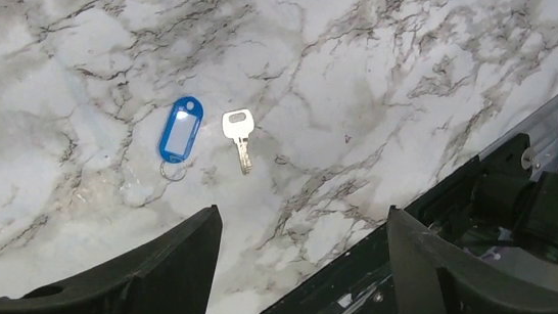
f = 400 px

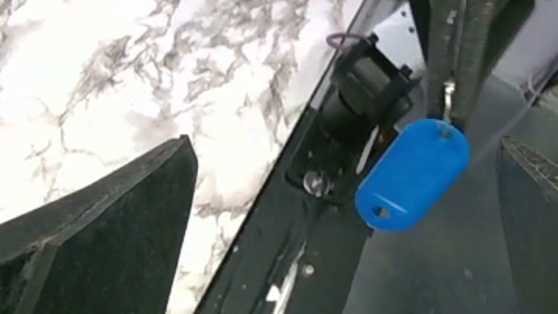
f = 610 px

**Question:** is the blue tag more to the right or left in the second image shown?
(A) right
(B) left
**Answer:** (A) right

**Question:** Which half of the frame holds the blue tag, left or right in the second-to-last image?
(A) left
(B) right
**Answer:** (A) left

